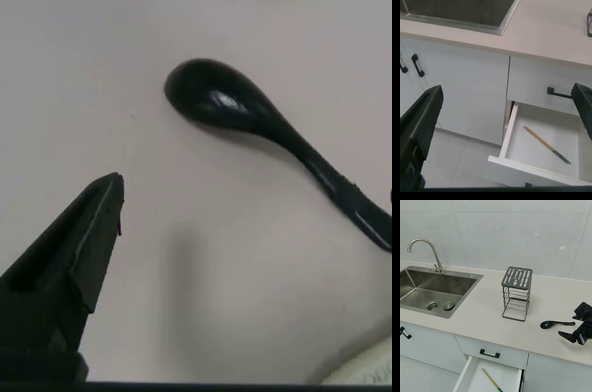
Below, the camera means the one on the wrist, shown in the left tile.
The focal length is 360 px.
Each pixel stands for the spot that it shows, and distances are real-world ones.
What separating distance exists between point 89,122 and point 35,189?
0.161 ft

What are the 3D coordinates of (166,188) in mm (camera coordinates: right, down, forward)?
(-17, -5, 209)

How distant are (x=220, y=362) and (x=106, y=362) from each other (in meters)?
0.057

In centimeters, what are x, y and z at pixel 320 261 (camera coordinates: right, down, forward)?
(7.5, 3.9, 20.7)

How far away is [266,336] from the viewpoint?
0.191 m

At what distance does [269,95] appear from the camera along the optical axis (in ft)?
0.774

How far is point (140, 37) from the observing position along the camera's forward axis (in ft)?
0.774

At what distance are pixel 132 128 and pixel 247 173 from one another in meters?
0.075

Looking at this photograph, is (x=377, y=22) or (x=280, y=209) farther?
(x=377, y=22)

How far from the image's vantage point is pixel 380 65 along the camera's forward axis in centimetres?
25.7

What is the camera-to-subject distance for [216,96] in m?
0.204

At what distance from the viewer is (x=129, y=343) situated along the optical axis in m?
0.183

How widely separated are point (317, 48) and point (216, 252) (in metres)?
0.170

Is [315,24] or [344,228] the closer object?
[344,228]

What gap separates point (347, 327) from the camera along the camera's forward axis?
0.197 metres

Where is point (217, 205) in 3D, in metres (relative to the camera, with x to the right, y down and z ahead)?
(0.013, 0.005, 0.209)

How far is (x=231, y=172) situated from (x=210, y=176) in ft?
0.043

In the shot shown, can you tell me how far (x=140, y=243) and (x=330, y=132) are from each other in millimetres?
145

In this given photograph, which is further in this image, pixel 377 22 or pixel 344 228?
pixel 377 22

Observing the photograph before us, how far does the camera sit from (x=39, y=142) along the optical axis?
20.8 cm

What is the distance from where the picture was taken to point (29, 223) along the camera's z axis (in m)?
0.195
